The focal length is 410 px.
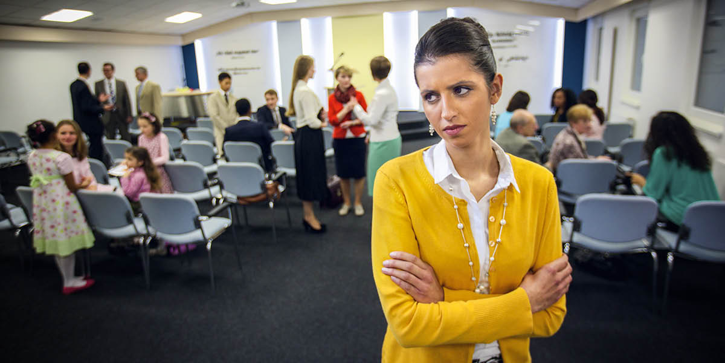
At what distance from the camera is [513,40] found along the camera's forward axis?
10.2 m

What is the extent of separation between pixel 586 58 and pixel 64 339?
11.0 m

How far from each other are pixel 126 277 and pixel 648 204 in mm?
3978

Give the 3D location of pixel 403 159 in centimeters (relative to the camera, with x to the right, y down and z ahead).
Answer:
(10, -5, 99)

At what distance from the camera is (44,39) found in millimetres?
8781

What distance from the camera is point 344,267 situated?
3605mm

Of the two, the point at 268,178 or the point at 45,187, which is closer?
the point at 45,187

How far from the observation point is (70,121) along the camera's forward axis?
10.7 feet

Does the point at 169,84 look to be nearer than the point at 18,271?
No

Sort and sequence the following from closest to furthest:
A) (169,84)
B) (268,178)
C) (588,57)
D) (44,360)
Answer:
1. (44,360)
2. (268,178)
3. (588,57)
4. (169,84)

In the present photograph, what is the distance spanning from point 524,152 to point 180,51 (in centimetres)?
1279

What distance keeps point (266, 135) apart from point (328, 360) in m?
3.13

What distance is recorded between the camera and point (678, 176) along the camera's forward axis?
9.30ft

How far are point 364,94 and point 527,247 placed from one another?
10.3 m

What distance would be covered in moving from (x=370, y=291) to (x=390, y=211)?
2389 millimetres

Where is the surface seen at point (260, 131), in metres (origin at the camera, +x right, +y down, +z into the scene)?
(-1.21, -0.59, 4.89)

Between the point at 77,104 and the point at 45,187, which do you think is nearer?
the point at 45,187

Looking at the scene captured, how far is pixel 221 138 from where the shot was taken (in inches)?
255

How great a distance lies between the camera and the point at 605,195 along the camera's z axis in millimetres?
2600

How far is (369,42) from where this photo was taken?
1078cm

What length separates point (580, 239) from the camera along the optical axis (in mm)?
2873

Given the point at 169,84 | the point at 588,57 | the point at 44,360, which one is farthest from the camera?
the point at 169,84

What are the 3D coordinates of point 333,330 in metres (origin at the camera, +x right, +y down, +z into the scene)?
(-0.19, 0.98, 2.73)
